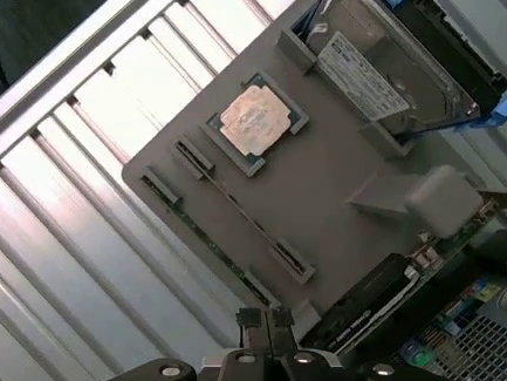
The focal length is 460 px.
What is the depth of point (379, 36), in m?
0.235
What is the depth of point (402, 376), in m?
0.100
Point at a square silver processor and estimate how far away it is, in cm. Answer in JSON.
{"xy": [249, 121], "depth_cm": 35.0}
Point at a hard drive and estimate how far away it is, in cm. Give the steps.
Pixel: (375, 74)
Opposite edges: (319, 1), (441, 127)
Apparent size = sqrt((441 - 319)^2 + (127 - 1)^2) = 175 px
Actual size ≈ 10.1 cm
Depth = focal length * actual size / apparent size = 460 * 10.1 / 175 = 26.5 cm
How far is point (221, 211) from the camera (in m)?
0.363
